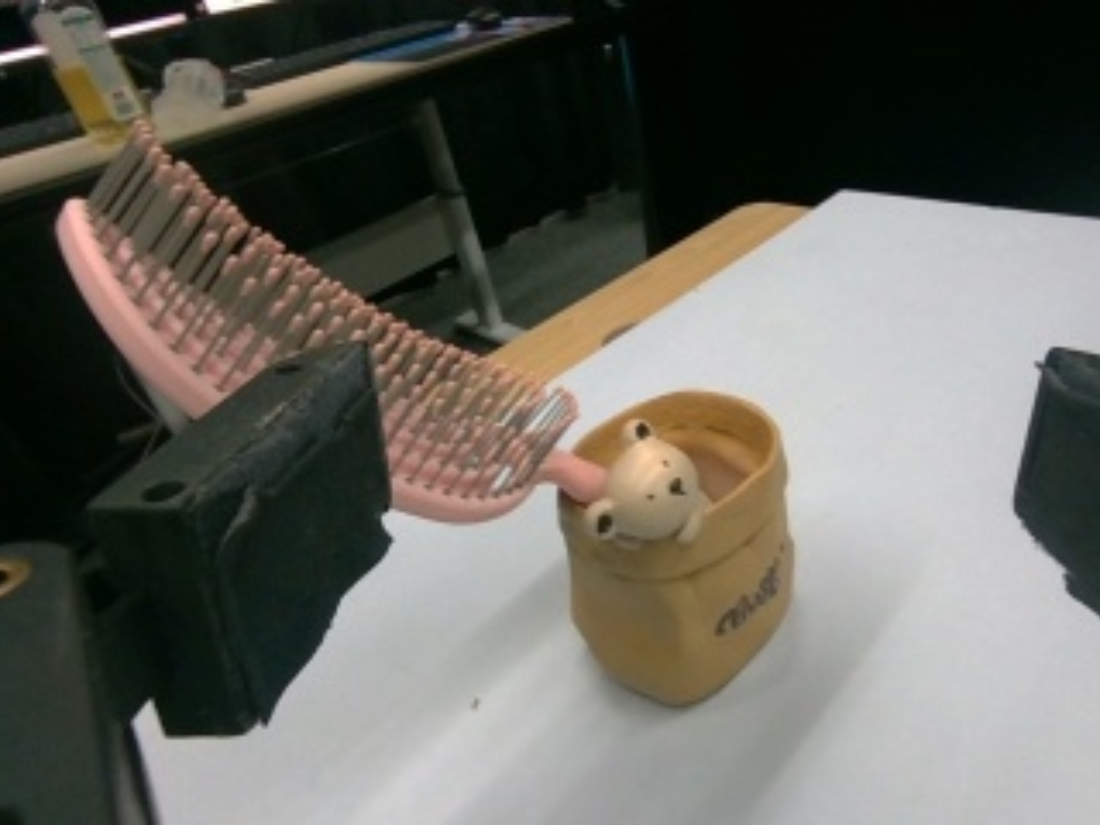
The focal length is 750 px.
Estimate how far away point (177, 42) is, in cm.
129.9
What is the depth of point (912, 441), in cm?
35.4
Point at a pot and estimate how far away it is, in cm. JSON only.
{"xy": [678, 548], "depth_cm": 21.9}
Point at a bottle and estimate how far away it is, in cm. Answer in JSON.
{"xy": [84, 70], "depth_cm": 96.9}
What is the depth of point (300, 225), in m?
1.619
